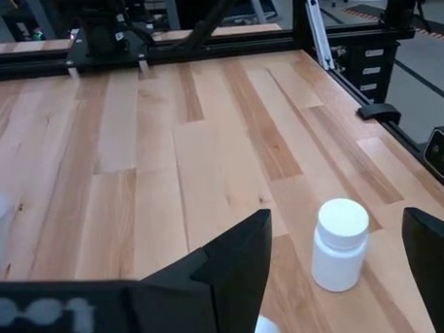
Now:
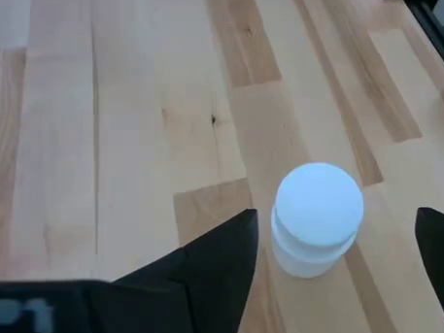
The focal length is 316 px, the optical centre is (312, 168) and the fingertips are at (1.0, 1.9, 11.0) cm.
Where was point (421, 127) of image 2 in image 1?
[402, 194]
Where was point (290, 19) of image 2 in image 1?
[303, 138]
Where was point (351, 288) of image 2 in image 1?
[372, 298]
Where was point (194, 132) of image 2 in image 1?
[249, 208]
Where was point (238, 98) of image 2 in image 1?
[276, 186]
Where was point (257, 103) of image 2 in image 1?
[289, 188]
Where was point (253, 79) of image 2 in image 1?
[283, 174]
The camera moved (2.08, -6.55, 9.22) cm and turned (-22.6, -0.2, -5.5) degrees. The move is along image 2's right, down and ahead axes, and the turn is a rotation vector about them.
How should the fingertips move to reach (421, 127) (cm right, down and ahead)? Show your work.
Match in image 1: (402, 194)
Lens distortion: small
Corrected for the turn = (402, 194) rotated by (22.6, 0.2, 5.5) degrees = (410, 75)
Shift in y = 75 − 127 = -52 px
Pixels from centre = 75 − 168 = -93 px
Depth = (focal length × move down − pixels from centre × move ahead) ÷ shift = (316 × (-6.55) − (-93) × 9.22) ÷ (-52) = (-2069.8 − (-857.46)) ÷ (-52) = -1212.34 ÷ (-52) = 23.3 cm
Right of the camera = (x − centre x) × depth ÷ focal length = (421 − 312) × 23.3 ÷ 316 = 8.0 cm
Down from the camera = (y − centre y) × depth ÷ focal length = (127 − 168) × 23.3 ÷ 316 = -3.0 cm
Offset = (right, down, depth) − fingertips = (8.0, -3.0, 23.3) − (1.0, 1.9, 11.0) = (7.0, -4.9, 12.3) cm
Between the fingers? no
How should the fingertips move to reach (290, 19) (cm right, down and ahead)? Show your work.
Match in image 1: (303, 138)
Lens distortion: small
Corrected for the turn = (303, 138) rotated by (22.6, 0.2, 5.5) degrees = (313, -1)
Shift in x = 313 − 290 = 23 px
Pixels from centre = 313 − 312 = 1 px
Depth = (focal length × move right − pixels from centre × move ahead) ÷ shift = (316 × 2.08 − 1 × 9.22) ÷ 23 = (657.28 − 9.22) ÷ 23 = 648.06 ÷ 23 = 28.2 cm
Right of the camera = (x − centre x) × depth ÷ focal length = (290 − 312) × 28.2 ÷ 316 = -2.0 cm
Down from the camera = (y − centre y) × depth ÷ focal length = (19 − 168) × 28.2 ÷ 316 = -13.3 cm
Offset = (right, down, depth) − fingertips = (-2.0, -13.3, 28.2) − (1.0, 1.9, 11.0) = (-3.0, -15.2, 17.2) cm
Between the fingers? no
